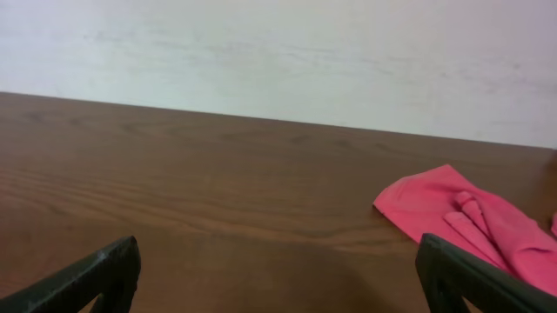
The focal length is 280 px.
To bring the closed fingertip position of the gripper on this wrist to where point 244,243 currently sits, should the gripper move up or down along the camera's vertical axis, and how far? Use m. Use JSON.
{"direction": "down", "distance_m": 0.064}

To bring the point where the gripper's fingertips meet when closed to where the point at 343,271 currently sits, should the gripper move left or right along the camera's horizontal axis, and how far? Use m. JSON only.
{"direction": "right", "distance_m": 0.071}

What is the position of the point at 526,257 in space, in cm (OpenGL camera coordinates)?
(27.8, -11.4, -31.1)

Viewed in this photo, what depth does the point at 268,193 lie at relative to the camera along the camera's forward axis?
40.0 cm

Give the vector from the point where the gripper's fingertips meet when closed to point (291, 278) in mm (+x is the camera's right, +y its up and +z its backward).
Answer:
(16, -90, -189)

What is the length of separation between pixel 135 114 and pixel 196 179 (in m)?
0.286

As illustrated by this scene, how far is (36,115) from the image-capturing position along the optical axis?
565mm

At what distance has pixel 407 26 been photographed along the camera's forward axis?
506 millimetres

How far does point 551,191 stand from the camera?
0.452 m

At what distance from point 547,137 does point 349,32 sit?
1.534ft

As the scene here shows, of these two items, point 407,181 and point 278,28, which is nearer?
point 407,181

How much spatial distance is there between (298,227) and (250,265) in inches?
3.14

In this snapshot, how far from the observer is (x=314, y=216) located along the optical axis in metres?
0.365

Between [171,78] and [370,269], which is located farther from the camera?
[171,78]

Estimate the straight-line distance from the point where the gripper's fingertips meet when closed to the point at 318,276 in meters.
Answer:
0.217

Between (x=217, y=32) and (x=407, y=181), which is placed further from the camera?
(x=217, y=32)

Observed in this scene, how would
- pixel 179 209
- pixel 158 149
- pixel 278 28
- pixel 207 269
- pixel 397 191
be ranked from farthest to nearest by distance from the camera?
pixel 278 28, pixel 158 149, pixel 397 191, pixel 179 209, pixel 207 269

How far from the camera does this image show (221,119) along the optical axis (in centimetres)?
60.6

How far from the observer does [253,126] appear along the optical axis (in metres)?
0.586

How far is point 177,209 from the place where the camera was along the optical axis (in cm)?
35.9

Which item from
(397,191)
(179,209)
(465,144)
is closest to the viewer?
(179,209)

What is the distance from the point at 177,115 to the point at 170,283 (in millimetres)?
413

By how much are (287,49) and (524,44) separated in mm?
423

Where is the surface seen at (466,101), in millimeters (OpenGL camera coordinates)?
(379, 108, -558)

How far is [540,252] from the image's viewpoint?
1.047 feet

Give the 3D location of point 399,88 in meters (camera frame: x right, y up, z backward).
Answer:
(0.245, 0.133, -0.560)

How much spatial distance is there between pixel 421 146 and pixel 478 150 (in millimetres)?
117
